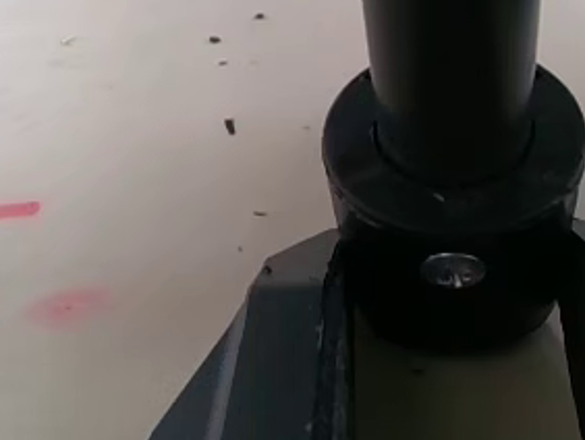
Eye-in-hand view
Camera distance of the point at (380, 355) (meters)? 0.102 meters.
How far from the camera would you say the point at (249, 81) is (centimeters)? 13.4 centimeters.
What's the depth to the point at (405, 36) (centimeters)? 6.9 centimeters.
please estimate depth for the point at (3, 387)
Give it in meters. 0.103 meters.
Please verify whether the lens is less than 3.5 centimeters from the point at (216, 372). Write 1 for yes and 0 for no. 0
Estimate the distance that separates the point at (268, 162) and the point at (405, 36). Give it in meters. 0.055 meters.
